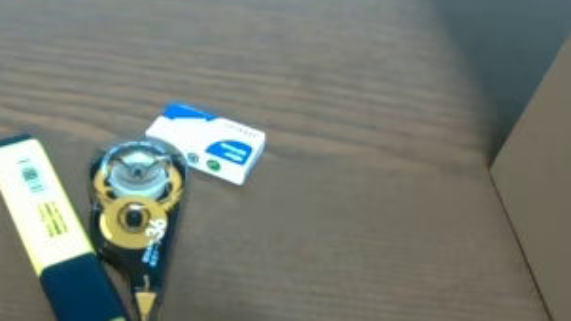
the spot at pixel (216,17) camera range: 0.408 m
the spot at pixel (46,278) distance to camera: 0.229 m
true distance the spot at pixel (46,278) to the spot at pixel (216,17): 0.232 m
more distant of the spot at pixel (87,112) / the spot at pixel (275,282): The spot at pixel (87,112)
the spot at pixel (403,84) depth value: 0.388 m
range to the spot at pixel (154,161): 0.283 m
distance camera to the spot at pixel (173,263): 0.262 m
